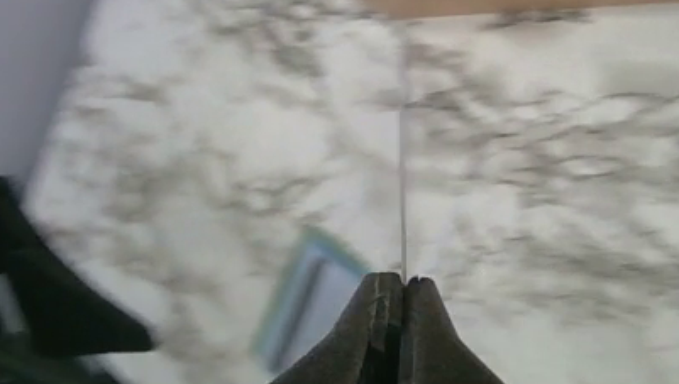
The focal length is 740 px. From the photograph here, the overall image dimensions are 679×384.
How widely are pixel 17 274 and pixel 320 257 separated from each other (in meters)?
0.188

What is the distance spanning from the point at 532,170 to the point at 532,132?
2.2 cm

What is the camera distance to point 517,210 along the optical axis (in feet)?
1.331

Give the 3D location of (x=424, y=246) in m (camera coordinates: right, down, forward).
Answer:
(0.053, 0.033, 0.449)

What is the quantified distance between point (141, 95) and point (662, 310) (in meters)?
0.522

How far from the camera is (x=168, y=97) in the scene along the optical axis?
67.8 centimetres

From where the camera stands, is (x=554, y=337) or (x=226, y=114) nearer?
(x=554, y=337)

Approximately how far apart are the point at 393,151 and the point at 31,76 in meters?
0.499

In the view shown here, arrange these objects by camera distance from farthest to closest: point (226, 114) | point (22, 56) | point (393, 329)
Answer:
point (22, 56) > point (226, 114) > point (393, 329)

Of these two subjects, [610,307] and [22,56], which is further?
[22,56]

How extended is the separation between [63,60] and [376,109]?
46.7 centimetres

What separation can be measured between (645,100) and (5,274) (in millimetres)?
343

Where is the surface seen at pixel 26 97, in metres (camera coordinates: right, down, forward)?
(-0.326, -0.100, 0.820)

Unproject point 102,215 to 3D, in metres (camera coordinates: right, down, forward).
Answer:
(-0.219, 0.022, 0.721)

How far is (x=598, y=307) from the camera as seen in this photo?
0.363m

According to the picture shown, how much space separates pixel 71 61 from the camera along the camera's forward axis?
832 mm

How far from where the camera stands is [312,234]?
1.699ft

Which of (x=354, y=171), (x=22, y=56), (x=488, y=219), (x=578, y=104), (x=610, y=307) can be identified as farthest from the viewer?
(x=22, y=56)

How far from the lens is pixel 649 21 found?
1.209 feet

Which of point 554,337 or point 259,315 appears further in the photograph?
point 259,315

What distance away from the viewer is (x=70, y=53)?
2.723 feet

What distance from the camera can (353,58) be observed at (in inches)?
20.49

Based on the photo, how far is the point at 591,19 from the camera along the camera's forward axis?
15.45 inches
